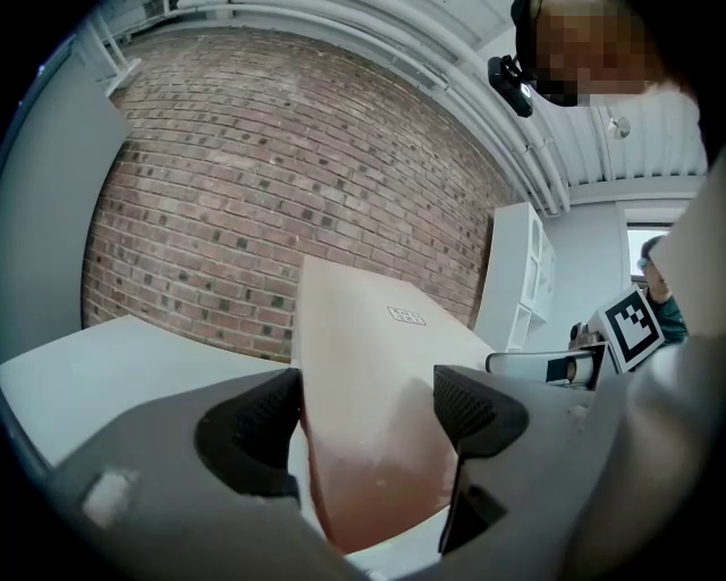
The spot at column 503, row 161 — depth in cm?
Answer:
119.7
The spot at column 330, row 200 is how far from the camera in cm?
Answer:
63.1
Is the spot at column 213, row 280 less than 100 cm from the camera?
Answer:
Yep
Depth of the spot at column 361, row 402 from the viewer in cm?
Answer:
8.6
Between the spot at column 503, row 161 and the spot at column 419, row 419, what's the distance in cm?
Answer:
220.2
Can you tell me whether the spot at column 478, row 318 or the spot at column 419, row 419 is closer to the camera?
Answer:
spot at column 419, row 419
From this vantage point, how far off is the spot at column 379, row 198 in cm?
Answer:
71.2
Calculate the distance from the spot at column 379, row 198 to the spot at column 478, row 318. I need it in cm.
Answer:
94.1
